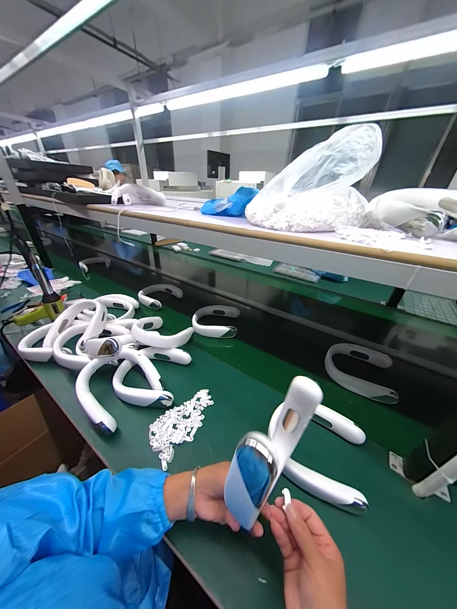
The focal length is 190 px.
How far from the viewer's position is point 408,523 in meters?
0.390

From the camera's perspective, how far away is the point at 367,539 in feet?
1.276

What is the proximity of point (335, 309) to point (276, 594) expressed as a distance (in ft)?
5.719

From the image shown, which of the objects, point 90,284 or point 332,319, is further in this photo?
point 332,319

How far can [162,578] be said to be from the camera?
35.9 centimetres

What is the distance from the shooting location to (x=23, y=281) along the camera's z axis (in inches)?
38.92

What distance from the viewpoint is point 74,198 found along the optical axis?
721 millimetres

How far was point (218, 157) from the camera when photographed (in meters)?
2.284

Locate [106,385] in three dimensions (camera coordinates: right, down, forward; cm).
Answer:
(-36.5, 24.3, 58.1)

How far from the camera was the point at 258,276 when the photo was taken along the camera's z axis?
1.626 meters

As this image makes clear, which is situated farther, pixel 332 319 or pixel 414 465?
pixel 332 319

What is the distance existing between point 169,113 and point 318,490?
2.068 m

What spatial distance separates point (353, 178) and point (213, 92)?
137.8cm

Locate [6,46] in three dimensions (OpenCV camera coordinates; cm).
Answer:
(-86.5, -100.6, 75.7)

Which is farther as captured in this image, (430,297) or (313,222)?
(430,297)

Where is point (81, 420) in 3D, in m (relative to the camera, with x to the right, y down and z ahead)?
(-0.371, 0.293, 0.490)

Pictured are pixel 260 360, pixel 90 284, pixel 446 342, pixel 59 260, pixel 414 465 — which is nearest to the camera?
pixel 414 465

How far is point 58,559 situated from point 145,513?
11.3 centimetres

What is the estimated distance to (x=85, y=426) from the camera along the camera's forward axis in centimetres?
47.8

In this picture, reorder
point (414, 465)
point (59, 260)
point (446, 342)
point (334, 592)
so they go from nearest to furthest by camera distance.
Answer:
point (334, 592), point (414, 465), point (59, 260), point (446, 342)

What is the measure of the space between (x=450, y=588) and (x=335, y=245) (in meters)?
0.606

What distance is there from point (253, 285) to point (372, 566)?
78.82 inches

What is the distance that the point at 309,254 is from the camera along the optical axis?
1.292 ft
